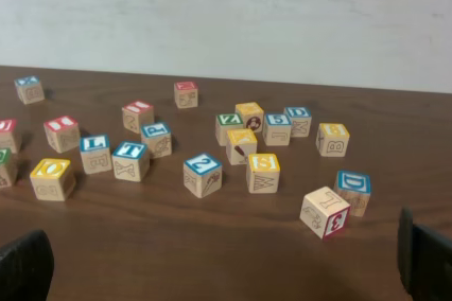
**Left or right: which lateral move takes the gripper toward the yellow-faced cube at (333, 133)?**
right

**When the yellow-faced cube at (333, 133) is moved to the wooden cube at (326, 209), is the motion up or down in the image?**
down

**Considering only the image, should the wooden cube at (326, 209) be slid left or right to align with the gripper?**
left

**After a forward step of 8.1 cm, would the gripper's fingertips sit short of the wooden cube at (326, 209)?**
yep

